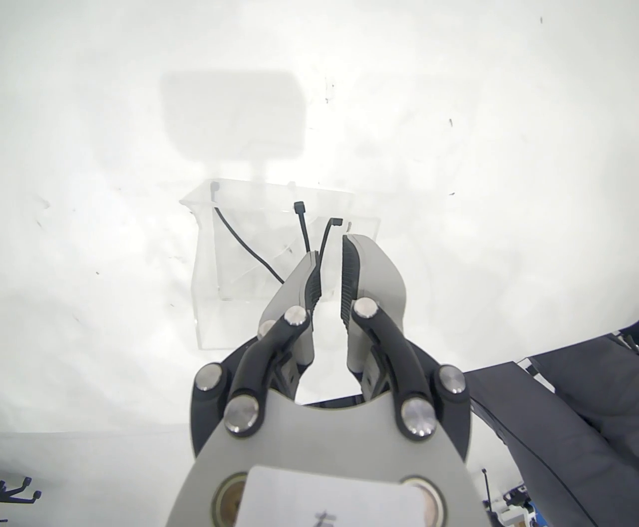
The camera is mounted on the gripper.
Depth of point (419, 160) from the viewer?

6 inches

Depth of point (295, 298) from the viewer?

4 inches

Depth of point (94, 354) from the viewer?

7 inches

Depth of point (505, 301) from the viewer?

9 inches

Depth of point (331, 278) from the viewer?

7 inches

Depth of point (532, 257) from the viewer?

8 inches

